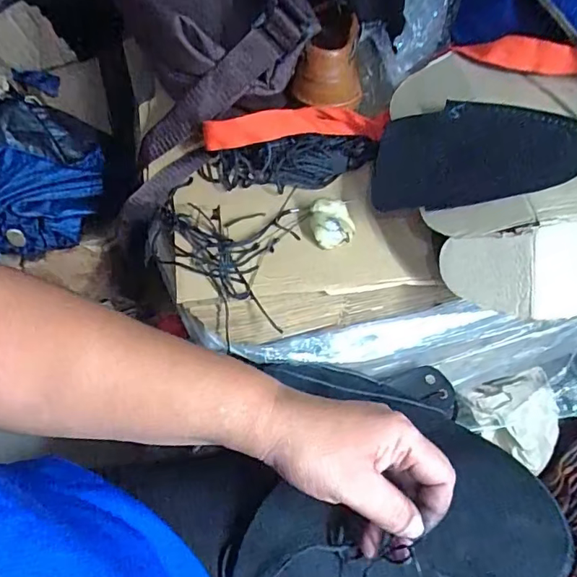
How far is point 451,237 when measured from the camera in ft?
1.172

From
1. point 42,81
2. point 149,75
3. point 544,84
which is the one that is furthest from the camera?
point 42,81

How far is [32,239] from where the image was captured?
19.58 inches

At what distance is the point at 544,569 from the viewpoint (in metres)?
0.329

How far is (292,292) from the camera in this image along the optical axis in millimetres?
395

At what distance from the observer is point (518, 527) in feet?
1.146

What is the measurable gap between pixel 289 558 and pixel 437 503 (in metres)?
0.105

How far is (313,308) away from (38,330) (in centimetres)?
20.8

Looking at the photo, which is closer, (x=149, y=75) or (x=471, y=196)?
(x=471, y=196)

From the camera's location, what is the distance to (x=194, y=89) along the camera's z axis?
0.436 meters

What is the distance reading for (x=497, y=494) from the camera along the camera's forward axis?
0.370m

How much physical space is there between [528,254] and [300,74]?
0.249 metres

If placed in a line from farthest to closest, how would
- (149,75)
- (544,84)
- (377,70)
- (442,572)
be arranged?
(149,75)
(377,70)
(544,84)
(442,572)

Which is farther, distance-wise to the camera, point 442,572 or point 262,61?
point 262,61

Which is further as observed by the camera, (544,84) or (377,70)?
(377,70)

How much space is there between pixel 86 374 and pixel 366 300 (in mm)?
229

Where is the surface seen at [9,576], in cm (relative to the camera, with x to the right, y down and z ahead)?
(-9.6, 9.9, 16.3)

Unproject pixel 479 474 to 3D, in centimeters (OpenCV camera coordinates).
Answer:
(15.4, 15.1, 38.4)

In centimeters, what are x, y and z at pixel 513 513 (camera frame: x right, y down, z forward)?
(17.0, 17.0, 35.8)

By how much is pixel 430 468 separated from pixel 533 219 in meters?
0.182

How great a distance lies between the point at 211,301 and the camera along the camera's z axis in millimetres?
391

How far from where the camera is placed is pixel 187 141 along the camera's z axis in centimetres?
45.0

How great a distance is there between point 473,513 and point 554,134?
0.283 meters
